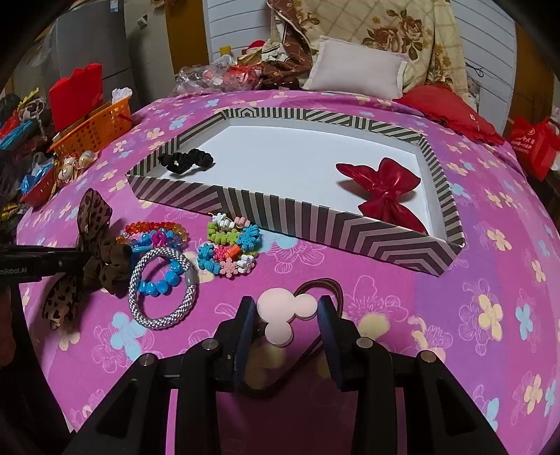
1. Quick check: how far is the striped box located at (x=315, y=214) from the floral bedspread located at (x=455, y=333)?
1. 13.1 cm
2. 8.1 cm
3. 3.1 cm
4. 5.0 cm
1. 13.1 cm
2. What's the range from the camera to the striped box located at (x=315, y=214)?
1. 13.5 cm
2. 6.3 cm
1. 13.5 cm
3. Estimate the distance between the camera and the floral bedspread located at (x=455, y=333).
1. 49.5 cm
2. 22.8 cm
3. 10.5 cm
3. 10.5 cm
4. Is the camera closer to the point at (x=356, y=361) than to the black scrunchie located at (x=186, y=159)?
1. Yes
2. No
1. Yes
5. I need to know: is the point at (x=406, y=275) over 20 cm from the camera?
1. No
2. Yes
1. No
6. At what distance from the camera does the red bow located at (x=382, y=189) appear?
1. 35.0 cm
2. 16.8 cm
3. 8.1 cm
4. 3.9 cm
2. 16.8 cm
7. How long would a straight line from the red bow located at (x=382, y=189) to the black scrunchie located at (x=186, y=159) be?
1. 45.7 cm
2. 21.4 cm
2. 21.4 cm
